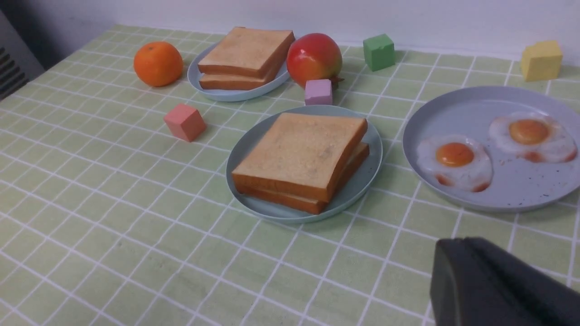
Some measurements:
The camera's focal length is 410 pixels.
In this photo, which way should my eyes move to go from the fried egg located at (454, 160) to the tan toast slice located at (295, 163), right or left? left
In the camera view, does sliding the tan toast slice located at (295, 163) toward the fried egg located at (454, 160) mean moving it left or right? right
